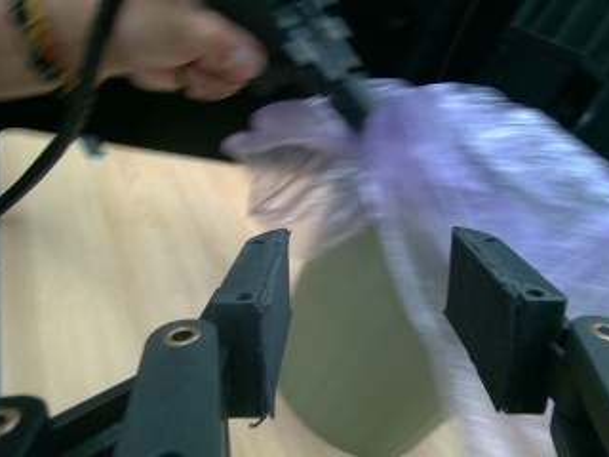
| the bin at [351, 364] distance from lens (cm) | 27 |
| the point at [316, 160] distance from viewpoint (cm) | 26 |
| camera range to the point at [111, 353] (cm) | 31 |
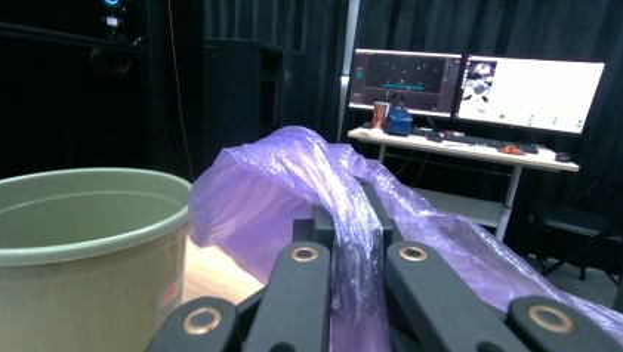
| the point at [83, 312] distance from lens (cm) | 26 |
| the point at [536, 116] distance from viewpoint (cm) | 168 |
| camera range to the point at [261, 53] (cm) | 164 |
